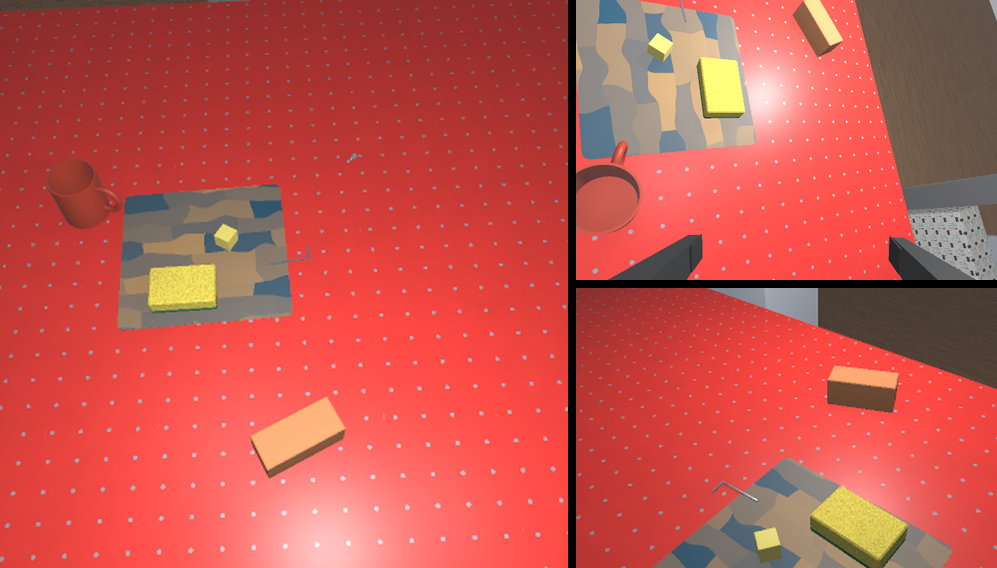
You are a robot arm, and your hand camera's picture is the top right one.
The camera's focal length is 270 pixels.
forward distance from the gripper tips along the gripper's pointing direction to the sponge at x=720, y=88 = 0.32 m
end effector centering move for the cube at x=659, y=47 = 0.21 m to the left, then 0.19 m up
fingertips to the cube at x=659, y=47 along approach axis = 0.29 m
